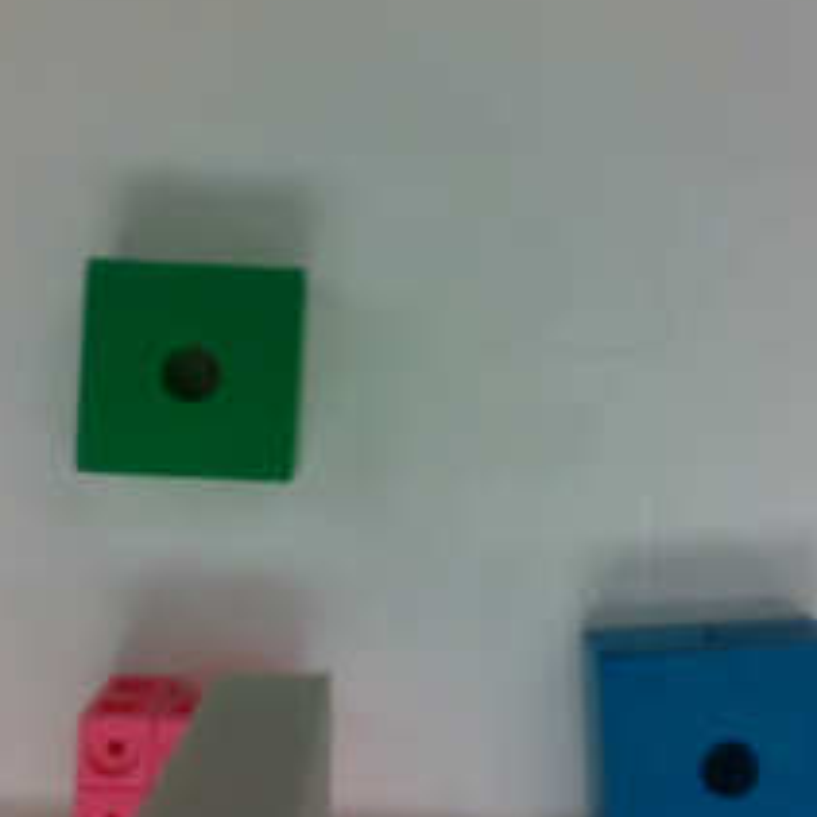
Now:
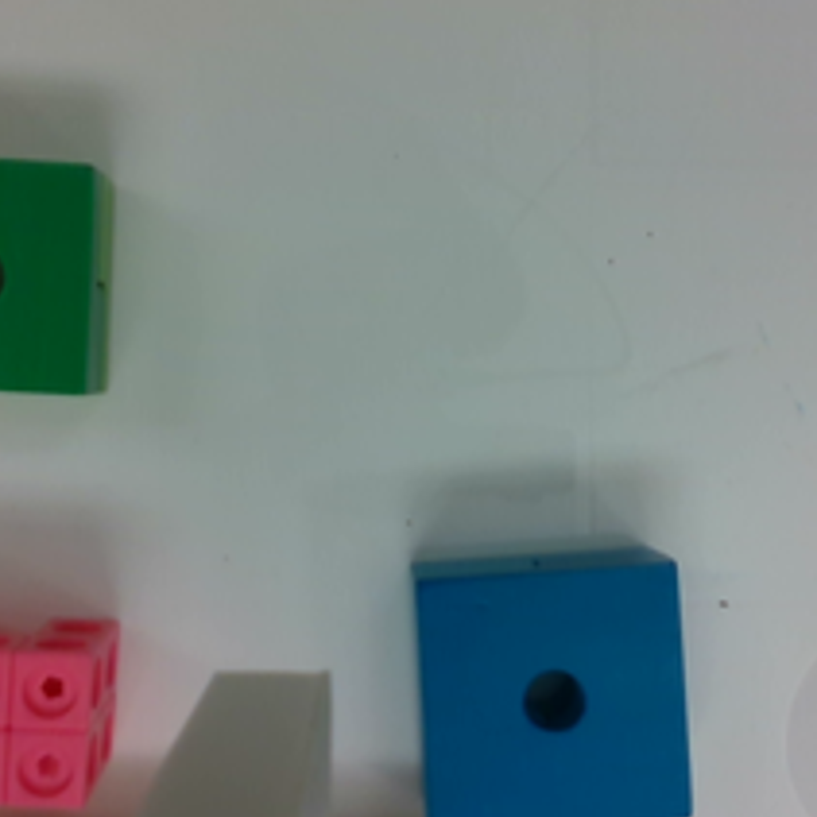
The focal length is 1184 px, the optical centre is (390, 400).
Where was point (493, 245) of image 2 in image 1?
[663, 330]
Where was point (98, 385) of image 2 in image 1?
[296, 466]
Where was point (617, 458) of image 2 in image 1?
[781, 533]
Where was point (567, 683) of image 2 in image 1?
[738, 751]
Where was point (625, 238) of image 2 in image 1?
[790, 322]
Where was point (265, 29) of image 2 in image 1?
[448, 128]
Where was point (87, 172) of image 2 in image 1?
[298, 275]
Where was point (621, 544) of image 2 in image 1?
[786, 613]
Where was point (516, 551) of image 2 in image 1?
[684, 621]
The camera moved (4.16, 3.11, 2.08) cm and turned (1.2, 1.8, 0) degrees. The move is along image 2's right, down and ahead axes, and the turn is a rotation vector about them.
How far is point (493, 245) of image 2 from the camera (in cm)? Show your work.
In image 1: (663, 330)
Lens distortion: small
Corrected for the turn = (663, 330) rotated by (-1.2, -1.8, 0) degrees = (624, 355)
Parallax in x = 624 − 493 = 131 px
Pixels from centre = 624 − 390 = 234 px
Depth = (focal length × move right − pixels from centre × move ahead) ÷ parallax = (1184 × 4.16 − 234 × 2.08) ÷ 131 = (4925.44 − 486.72) ÷ 131 = 4438.72 ÷ 131 = 33.9 cm
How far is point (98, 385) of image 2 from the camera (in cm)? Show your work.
In image 1: (296, 466)
Lens distortion: small
Corrected for the turn = (296, 466) rotated by (-1.2, -1.8, 0) degrees = (258, 491)
Parallax in x = 258 − 98 = 160 px
Pixels from centre = 258 − 390 = -132 px
Depth = (focal length × move right − pixels from centre × move ahead) ÷ parallax = (1184 × 4.16 − (-132) × 2.08) ÷ 160 = (4925.44 − (-274.56)) ÷ 160 = 5200 ÷ 160 = 32.5 cm
